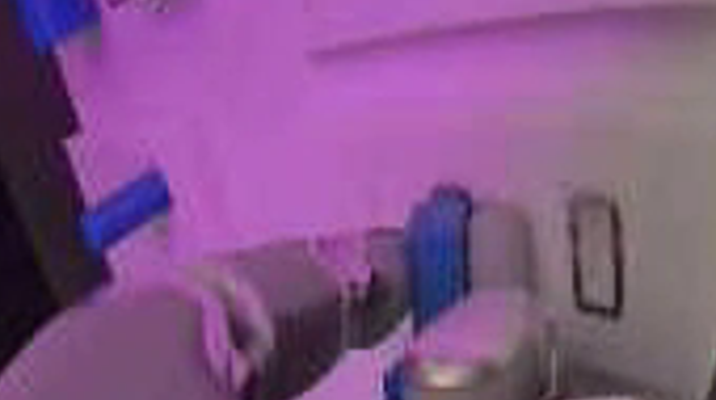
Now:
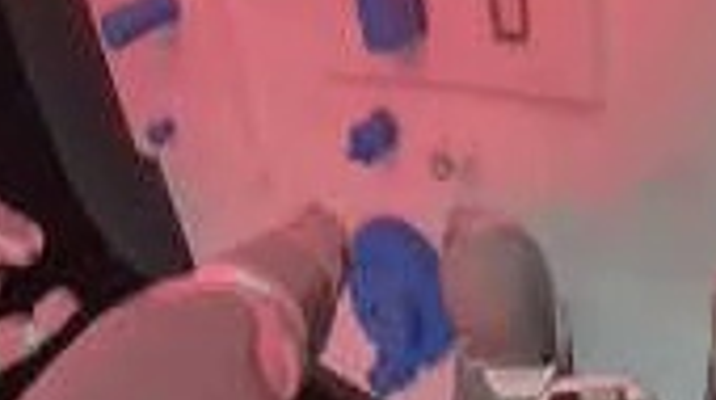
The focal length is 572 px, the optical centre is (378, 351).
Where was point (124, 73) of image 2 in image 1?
[114, 252]
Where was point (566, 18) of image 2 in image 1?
[674, 299]
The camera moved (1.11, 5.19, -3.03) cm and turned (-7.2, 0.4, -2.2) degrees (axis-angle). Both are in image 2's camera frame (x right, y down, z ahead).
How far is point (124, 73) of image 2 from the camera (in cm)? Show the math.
Match in image 1: (114, 252)
Lens distortion: too large to triangulate
Depth ≈ 32.0 cm
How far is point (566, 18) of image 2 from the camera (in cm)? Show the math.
Match in image 1: (674, 299)
Lens distortion: too large to triangulate
Depth ≈ 13.9 cm
